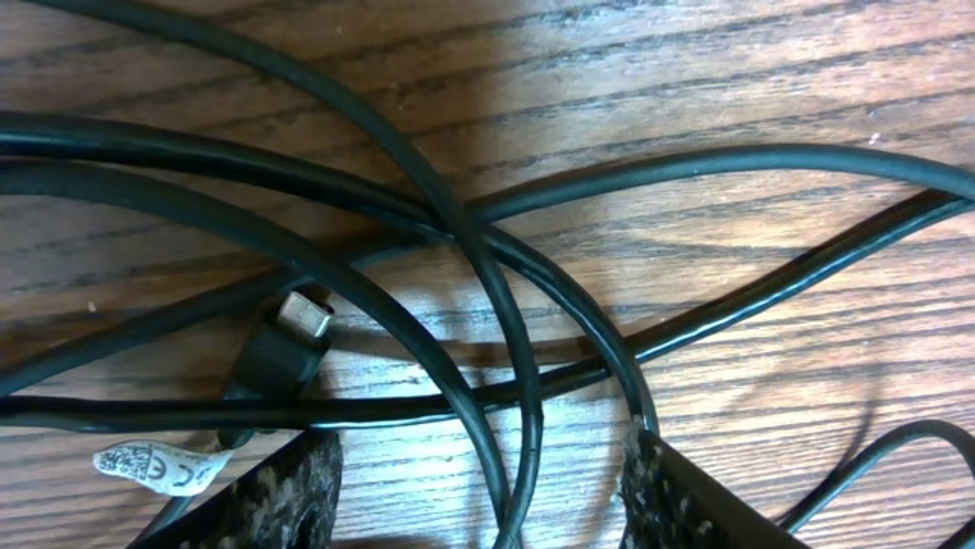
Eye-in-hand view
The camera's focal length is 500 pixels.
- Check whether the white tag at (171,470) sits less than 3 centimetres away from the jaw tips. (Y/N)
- N.
